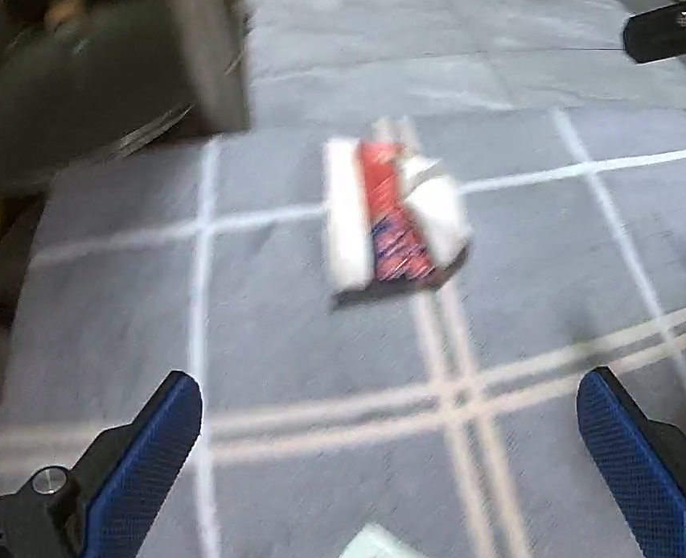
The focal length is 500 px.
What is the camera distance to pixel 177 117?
1.122ft

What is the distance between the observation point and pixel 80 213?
0.289 m

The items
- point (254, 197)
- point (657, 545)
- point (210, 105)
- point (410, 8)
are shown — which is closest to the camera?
point (657, 545)

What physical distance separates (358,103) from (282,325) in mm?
516

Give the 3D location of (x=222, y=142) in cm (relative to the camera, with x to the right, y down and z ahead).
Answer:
(-8.1, -9.0, 31.4)

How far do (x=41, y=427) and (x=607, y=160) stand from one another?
1.233ft

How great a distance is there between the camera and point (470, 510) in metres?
0.190

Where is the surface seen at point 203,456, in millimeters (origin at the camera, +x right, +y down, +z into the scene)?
(-64, 81, 208)

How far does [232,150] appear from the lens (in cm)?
31.0

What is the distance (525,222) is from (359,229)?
0.101m

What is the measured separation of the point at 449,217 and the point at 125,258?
0.183 metres

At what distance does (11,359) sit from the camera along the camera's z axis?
0.770ft

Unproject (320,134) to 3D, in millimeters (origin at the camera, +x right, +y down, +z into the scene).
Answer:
(-16, -94, 314)

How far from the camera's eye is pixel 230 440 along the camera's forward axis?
0.696ft

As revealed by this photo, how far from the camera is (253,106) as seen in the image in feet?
2.254

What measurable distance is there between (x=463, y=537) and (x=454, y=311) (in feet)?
0.363

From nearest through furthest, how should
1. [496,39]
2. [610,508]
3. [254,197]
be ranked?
[610,508] < [254,197] < [496,39]

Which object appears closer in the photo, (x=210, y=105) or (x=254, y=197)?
(x=254, y=197)

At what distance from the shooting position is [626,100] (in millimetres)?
673

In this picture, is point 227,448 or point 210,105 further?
point 210,105

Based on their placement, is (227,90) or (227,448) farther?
(227,90)

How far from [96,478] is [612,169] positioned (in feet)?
1.063

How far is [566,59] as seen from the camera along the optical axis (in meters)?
0.735
